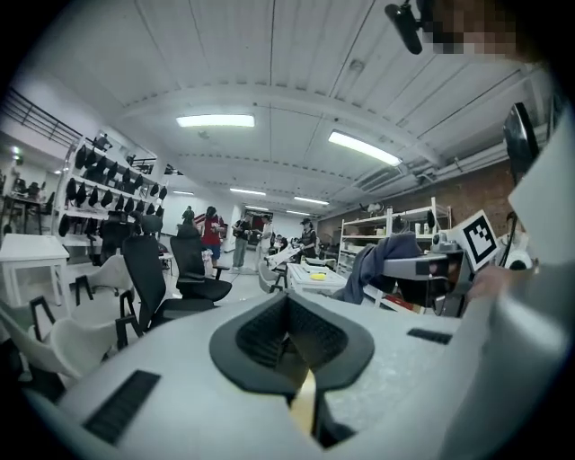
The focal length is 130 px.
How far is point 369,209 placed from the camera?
309.9 cm

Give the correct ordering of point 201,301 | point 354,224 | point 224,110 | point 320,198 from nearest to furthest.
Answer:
point 201,301
point 224,110
point 354,224
point 320,198

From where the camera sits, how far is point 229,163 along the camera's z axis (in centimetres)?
323.6

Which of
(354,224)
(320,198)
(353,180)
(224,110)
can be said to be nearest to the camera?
(224,110)

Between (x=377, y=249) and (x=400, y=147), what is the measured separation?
9.197 feet

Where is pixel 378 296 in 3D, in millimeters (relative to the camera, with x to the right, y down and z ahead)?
(1865, 1406, 2233)

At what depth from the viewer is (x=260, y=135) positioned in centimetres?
224.5

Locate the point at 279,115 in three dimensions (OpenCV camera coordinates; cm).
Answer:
(-8.4, -169.2, 172.2)

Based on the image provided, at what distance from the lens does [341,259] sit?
4.11 m

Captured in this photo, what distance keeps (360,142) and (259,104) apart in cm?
150.4

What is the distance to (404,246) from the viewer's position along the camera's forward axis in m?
0.15

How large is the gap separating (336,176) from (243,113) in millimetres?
2747

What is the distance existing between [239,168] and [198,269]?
10.305ft

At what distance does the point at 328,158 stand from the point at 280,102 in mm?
1674

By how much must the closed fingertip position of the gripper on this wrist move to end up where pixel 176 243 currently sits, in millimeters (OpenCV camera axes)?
(-1266, 134, 1213)

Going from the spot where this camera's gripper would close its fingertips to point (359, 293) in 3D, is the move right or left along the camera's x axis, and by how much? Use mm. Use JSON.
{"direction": "right", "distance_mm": 106}

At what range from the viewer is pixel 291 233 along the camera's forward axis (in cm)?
565.9

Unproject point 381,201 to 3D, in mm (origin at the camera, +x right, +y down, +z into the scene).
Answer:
(2773, -729, 3426)

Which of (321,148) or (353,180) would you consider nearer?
(321,148)

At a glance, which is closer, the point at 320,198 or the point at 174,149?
the point at 174,149

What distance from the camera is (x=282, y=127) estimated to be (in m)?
1.97

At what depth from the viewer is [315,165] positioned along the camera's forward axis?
3.09 metres

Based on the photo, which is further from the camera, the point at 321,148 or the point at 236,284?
the point at 236,284

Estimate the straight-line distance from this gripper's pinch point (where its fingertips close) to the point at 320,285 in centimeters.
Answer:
124.9

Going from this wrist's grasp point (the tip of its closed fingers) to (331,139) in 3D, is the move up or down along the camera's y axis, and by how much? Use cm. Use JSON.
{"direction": "up", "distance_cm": 123.7}

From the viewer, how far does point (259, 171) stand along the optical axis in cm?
378.1

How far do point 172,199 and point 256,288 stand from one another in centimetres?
566.4
